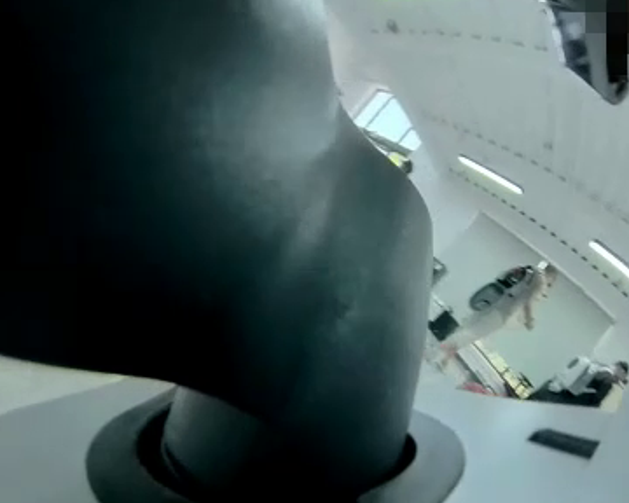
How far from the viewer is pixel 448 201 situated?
20.913ft

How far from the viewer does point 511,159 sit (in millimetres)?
3919

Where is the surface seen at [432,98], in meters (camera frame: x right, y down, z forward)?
(2.177, -2.661, 4.178)

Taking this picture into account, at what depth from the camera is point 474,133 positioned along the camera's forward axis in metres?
4.183

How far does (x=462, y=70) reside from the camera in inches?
118.30

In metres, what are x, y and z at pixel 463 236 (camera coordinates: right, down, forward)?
(3.537, -0.310, 5.986)

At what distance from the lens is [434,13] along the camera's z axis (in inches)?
92.84

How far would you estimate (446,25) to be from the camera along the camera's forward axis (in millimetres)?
2421

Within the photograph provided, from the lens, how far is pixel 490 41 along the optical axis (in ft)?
7.192

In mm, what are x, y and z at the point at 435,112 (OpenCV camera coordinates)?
(2371, -2570, 4513)

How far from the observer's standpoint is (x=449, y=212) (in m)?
6.290

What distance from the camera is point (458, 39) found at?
8.221 ft
